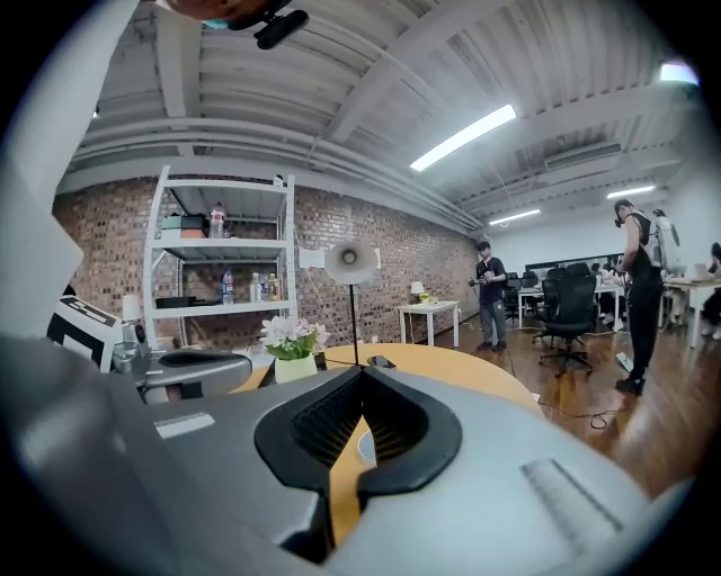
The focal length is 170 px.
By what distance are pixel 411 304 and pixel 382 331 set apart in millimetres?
730

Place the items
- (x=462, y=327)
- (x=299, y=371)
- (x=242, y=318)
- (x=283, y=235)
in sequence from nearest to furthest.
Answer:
1. (x=299, y=371)
2. (x=242, y=318)
3. (x=283, y=235)
4. (x=462, y=327)

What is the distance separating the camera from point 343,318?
1.977 metres

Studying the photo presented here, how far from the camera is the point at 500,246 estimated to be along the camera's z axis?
3.729 metres

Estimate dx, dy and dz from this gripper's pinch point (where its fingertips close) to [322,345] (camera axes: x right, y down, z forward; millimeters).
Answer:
(-124, 145, 410)

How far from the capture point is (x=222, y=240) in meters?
0.851

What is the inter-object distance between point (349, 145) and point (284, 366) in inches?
98.30

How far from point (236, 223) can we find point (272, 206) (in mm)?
458

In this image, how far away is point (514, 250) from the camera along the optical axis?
344.0cm

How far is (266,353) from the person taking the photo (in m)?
1.151

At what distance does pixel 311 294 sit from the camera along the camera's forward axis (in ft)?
5.863

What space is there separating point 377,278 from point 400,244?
0.754 metres

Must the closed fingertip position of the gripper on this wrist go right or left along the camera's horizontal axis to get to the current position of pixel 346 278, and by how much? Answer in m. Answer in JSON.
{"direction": "left", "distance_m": 0.043}

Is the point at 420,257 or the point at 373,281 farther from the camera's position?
the point at 420,257

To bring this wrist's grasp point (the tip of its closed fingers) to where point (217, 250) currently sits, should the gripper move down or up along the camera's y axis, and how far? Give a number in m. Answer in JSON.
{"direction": "up", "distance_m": 0.300}

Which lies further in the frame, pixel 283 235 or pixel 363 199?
pixel 363 199

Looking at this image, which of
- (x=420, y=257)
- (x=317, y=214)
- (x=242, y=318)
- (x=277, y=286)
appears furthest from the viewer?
(x=420, y=257)

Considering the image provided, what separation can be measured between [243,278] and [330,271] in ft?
4.609

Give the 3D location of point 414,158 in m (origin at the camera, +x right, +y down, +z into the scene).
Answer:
(0.747, -1.881, 2.132)

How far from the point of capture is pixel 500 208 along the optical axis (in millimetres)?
3216

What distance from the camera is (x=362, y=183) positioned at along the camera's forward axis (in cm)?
229.4

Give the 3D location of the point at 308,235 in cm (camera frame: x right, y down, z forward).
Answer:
(-62.1, -54.4, 180.7)

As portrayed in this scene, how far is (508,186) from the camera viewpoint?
226.6 centimetres

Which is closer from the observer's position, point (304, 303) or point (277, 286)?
point (277, 286)

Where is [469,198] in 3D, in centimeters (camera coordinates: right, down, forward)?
(225.2, -183.5, 306.4)

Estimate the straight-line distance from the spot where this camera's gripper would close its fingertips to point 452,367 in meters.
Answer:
0.626

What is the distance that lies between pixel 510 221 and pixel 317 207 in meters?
4.481
